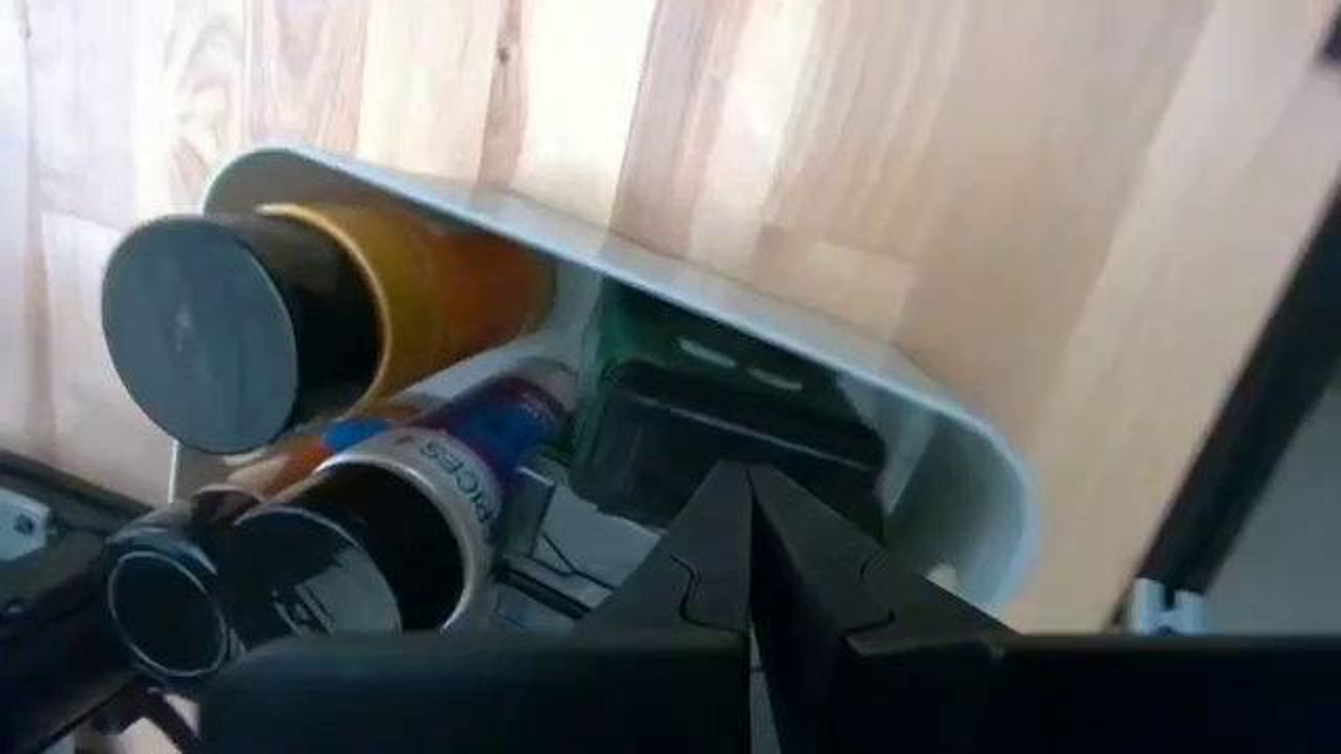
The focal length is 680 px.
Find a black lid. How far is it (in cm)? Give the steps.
Pixel: (198, 325)
Edge pixels: (155, 223), (245, 448)
Size in pixels = √((245 − 155)² + (448 − 223)²) = 242 px
Physical size ≈ 4.2 cm
Distance from the camera = focal length × physical size / size in pixels = 680 × 4.2 / 242 = 11.8 cm
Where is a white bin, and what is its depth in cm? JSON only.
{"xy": [300, 174], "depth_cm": 15.0}
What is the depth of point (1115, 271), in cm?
18.4
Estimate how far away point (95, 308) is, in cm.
27.5
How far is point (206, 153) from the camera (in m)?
0.24
